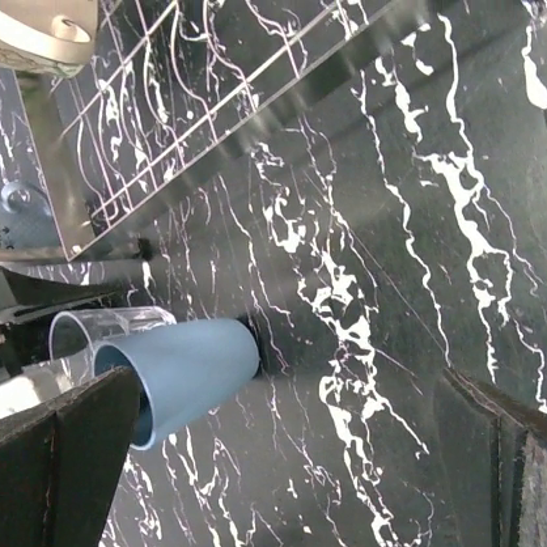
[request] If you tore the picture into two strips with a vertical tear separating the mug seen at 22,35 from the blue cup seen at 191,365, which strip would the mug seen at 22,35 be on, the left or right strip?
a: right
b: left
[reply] b
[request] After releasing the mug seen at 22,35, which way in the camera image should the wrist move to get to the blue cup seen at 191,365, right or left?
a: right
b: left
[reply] a
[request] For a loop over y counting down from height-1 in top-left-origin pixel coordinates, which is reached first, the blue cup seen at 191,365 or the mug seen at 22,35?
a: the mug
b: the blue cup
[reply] b
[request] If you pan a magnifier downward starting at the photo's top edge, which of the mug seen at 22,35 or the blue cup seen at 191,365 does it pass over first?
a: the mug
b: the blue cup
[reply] a
